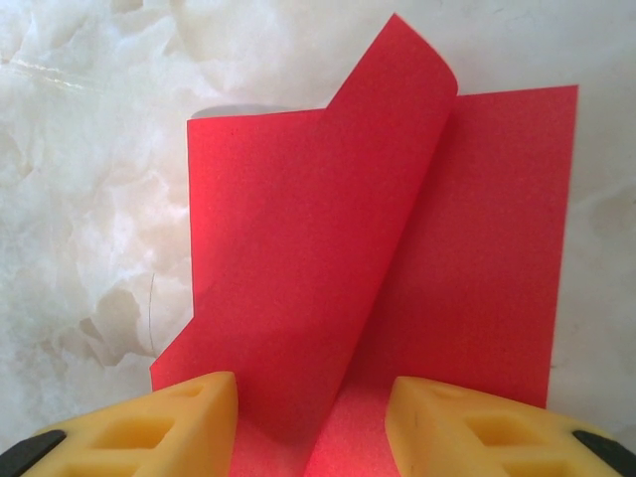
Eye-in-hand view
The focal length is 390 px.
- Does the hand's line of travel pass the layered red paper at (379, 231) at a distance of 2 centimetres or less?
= nope
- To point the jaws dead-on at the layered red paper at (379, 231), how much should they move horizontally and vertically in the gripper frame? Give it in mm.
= right 12 / up 39
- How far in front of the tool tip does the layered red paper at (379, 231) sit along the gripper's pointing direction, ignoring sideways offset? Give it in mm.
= 6
